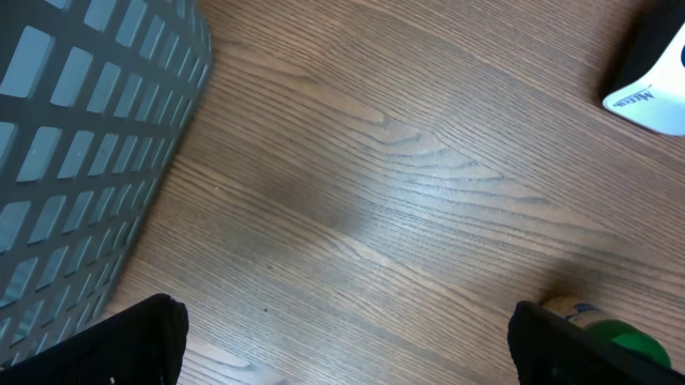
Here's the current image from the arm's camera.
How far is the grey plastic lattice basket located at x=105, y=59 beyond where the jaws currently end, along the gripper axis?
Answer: About 0.106 m.
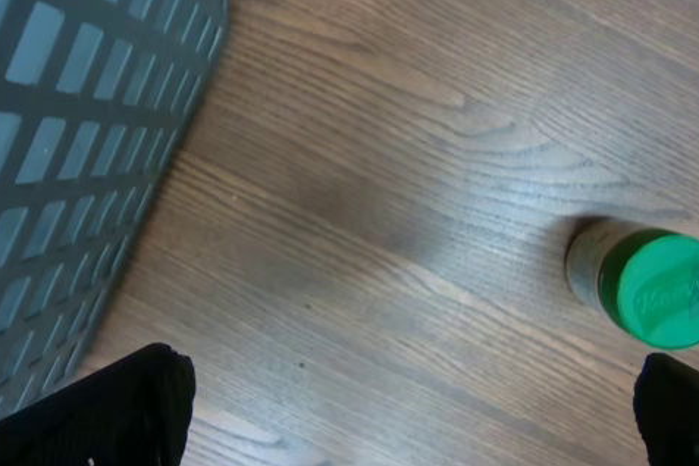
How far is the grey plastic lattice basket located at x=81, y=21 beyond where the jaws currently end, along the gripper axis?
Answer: About 0.106 m.
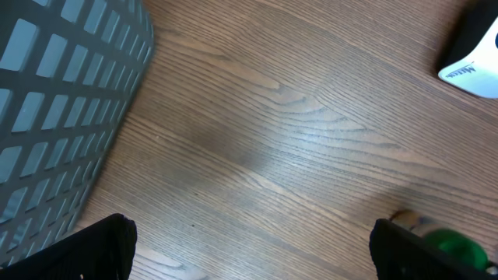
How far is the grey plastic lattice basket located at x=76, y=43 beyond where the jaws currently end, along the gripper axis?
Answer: About 0.107 m.
